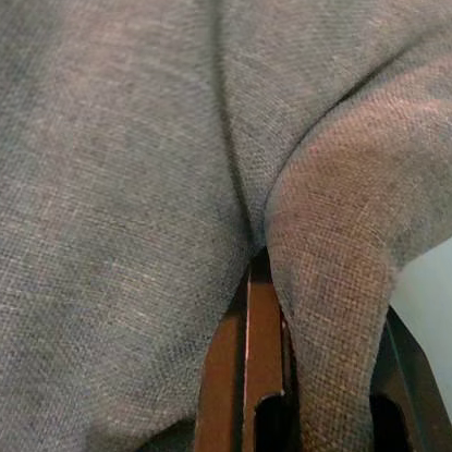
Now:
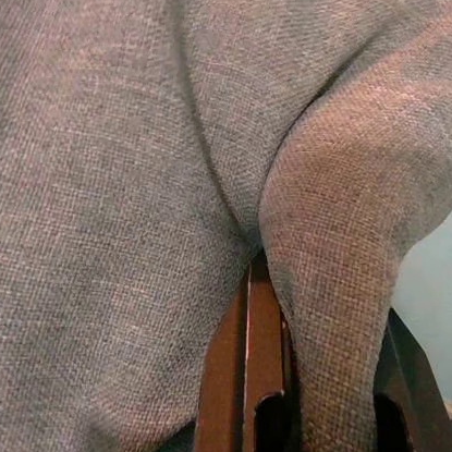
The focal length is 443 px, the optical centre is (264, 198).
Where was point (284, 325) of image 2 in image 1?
on the gripper
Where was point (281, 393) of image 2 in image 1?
on the gripper
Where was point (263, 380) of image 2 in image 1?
on the gripper
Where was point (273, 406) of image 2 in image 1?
on the gripper
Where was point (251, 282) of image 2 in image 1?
on the gripper
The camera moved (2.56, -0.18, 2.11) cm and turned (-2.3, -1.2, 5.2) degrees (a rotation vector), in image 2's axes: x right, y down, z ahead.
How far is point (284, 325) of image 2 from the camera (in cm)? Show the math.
Same point in image 1: it moves with the camera, so can't triangulate
Depth ≈ 7.0 cm
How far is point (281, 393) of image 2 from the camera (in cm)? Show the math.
Same point in image 1: it moves with the camera, so can't triangulate
Depth ≈ 6.2 cm
